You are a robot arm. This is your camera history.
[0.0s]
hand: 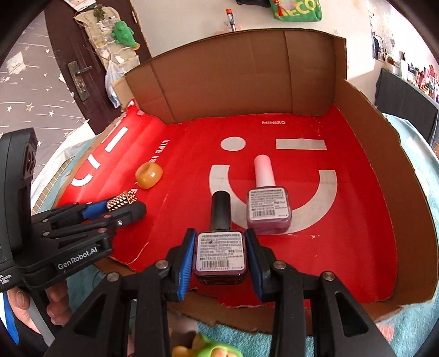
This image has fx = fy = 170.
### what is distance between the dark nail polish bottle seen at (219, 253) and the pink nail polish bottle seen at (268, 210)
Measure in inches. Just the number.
1.9

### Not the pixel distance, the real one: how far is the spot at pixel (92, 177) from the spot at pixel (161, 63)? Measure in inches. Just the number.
8.3

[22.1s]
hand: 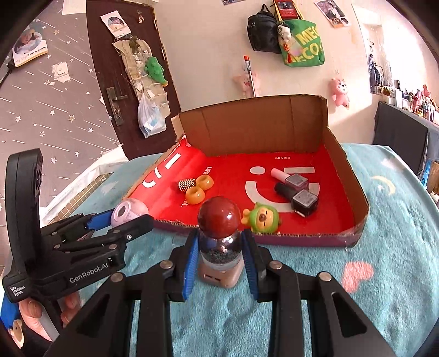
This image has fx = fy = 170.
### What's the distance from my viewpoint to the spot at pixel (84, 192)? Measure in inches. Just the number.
23.8

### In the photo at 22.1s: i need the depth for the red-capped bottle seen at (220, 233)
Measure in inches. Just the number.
3.9

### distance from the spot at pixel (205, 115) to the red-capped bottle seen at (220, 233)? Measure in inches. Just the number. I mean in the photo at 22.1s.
14.0

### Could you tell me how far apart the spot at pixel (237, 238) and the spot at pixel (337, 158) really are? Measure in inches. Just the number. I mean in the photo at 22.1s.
9.2

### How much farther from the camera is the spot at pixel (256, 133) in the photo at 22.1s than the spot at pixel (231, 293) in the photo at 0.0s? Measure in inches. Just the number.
10.6

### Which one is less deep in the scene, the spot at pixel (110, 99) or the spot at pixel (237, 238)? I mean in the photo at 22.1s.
spot at pixel (237, 238)

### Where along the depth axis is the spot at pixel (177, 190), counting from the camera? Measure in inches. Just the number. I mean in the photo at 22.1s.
13.5

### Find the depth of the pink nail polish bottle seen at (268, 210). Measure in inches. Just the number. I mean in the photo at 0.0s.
4.7

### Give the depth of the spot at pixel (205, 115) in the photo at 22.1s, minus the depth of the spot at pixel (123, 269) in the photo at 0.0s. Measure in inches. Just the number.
10.7

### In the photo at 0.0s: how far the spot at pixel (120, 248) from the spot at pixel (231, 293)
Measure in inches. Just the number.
4.7

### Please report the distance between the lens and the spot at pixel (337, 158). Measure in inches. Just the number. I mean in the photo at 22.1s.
8.9

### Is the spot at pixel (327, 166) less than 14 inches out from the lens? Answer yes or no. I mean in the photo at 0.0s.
yes

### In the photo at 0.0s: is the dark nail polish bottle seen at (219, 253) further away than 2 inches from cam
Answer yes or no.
yes

